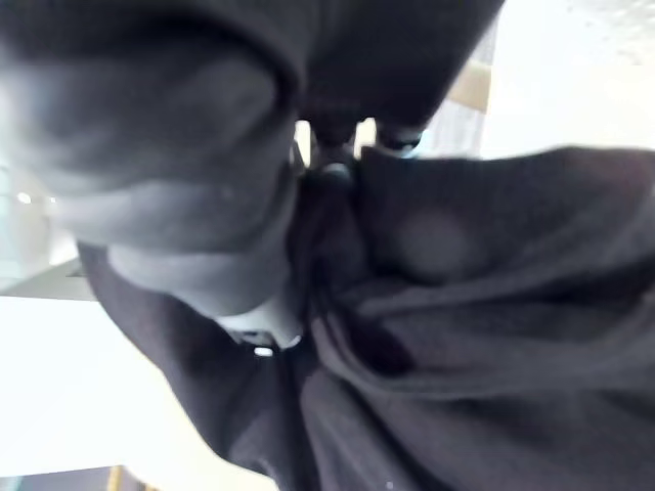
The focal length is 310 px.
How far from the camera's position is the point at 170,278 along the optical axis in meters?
0.060

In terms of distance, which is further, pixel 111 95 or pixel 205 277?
pixel 205 277

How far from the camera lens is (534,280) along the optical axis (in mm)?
80

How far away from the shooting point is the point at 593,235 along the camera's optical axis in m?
0.078

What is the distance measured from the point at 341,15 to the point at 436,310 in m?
0.068

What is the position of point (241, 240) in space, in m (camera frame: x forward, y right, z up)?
(0.062, -0.016, 0.003)

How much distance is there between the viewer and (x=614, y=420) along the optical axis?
77 mm

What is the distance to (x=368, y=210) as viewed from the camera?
0.090 metres

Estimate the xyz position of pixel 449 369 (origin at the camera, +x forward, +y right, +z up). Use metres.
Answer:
(0.080, 0.034, -0.029)

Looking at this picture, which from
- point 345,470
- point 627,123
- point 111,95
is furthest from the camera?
point 627,123

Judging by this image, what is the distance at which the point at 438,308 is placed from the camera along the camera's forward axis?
0.082 m

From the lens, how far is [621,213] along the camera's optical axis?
7.6 centimetres

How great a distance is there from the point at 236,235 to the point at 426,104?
55 millimetres

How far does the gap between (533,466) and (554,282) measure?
0.046 metres

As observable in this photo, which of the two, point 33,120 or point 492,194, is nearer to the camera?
point 33,120

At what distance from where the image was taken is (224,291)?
0.069 m

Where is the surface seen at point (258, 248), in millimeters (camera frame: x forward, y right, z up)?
(66, -13, 2)

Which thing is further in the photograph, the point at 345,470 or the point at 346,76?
the point at 345,470

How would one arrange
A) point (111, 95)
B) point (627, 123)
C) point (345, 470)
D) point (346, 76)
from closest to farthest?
point (111, 95) < point (346, 76) < point (345, 470) < point (627, 123)

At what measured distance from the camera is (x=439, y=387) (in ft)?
0.261

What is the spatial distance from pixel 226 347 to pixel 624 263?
111mm

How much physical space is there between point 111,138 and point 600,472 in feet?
0.407

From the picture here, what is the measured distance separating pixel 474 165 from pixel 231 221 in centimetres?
6.6
